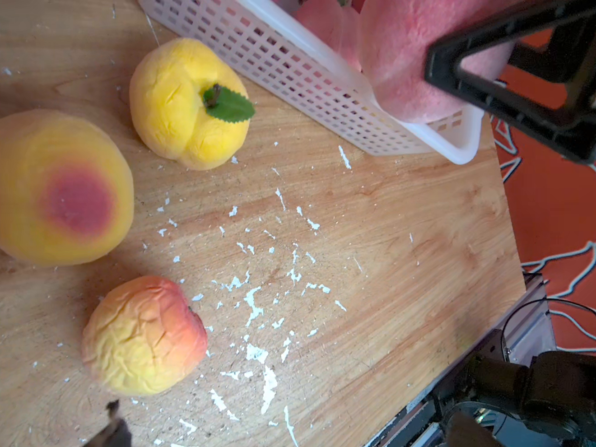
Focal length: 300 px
Fill the blank with left or right so the sentence is incorrect for the camera view: 'The gripper is not to the ___ of the yellow-orange peach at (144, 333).'
1) left 2) right
2
Which of the leaf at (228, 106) or the yellow-orange peach has the larger y coordinate if y increases upward in the image?
1) the leaf 2) the yellow-orange peach
1
Reading the image line by line, starting at the top like a page of text, which of the leaf or the yellow-orange peach comes earlier?
1) the yellow-orange peach 2) the leaf
2
